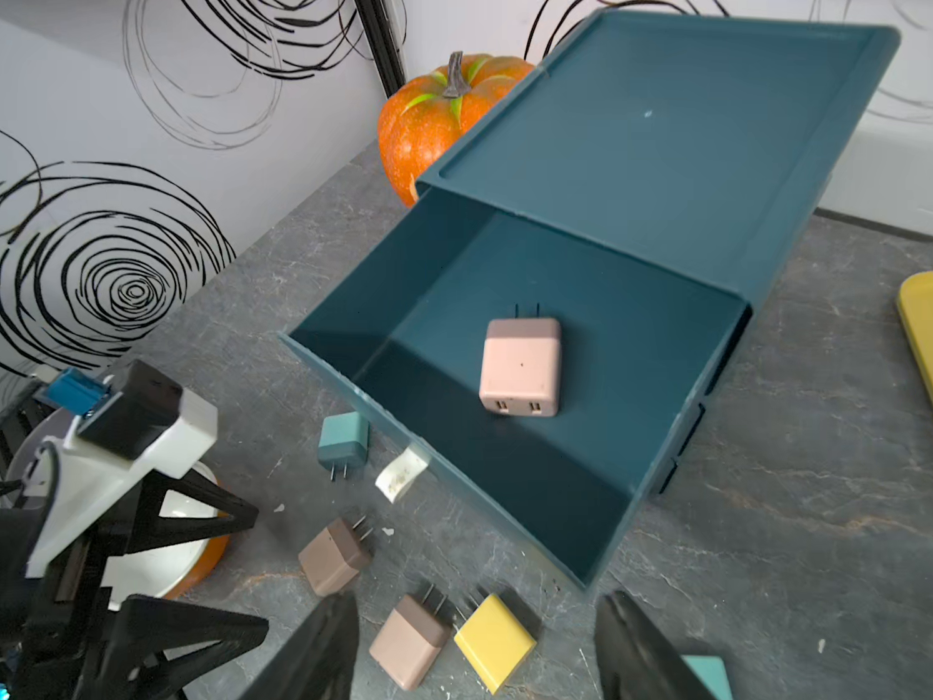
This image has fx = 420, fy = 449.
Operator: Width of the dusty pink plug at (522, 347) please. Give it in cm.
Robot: 4.1 cm.
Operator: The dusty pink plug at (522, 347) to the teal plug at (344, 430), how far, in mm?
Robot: 247 mm.
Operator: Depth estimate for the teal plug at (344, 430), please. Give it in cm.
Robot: 40.6 cm.
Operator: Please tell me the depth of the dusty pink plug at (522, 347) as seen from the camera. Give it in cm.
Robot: 22.3 cm.
